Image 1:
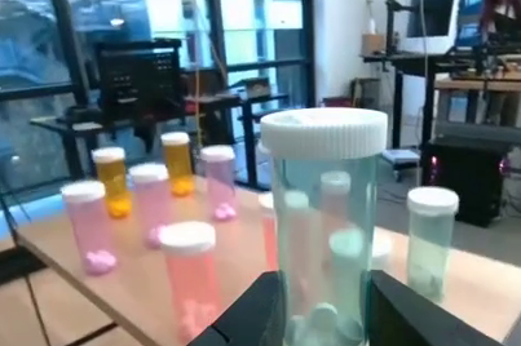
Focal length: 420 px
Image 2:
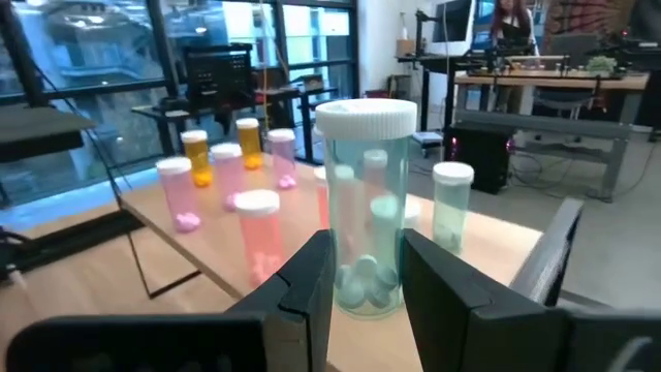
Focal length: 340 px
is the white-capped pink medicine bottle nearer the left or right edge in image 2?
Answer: left
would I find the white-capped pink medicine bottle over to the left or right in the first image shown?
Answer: left
